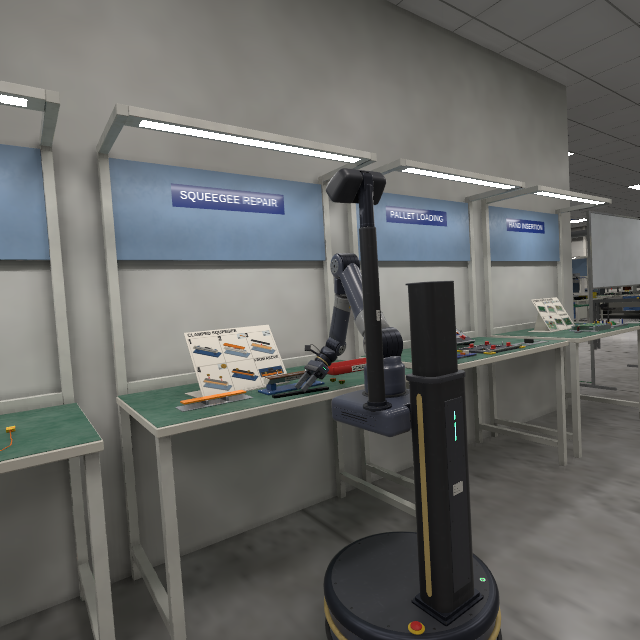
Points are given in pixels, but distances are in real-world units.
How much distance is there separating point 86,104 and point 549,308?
3.51m

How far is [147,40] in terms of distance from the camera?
2.02 m

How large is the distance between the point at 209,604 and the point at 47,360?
1.21 metres

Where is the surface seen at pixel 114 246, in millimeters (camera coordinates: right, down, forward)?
(-906, -324, 1902)

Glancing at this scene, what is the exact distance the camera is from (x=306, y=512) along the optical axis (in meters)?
2.49

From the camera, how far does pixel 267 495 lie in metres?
2.40

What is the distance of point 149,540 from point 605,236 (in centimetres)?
568.7

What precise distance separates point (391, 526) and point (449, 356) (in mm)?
1396

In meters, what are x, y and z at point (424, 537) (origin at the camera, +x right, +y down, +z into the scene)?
(0.315, 0.656, 1.301)

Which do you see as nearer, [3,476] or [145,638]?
[145,638]

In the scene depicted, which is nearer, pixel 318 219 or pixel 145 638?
pixel 145 638

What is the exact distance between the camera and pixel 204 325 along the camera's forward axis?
2.19 meters

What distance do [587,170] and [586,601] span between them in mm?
7900

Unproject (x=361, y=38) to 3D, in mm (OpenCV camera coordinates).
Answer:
(267, -1812, 2777)

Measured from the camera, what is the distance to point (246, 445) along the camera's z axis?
2.33m

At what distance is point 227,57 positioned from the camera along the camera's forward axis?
2.25 metres

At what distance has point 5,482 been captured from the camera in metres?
1.72

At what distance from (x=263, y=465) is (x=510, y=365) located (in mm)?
2444

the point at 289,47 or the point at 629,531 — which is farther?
the point at 289,47

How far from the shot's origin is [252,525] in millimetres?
2347

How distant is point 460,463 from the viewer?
1.30 metres

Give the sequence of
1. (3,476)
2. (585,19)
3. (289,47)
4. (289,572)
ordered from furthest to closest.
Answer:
(585,19), (289,47), (289,572), (3,476)

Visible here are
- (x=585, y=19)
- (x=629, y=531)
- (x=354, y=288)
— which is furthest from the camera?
(x=585, y=19)
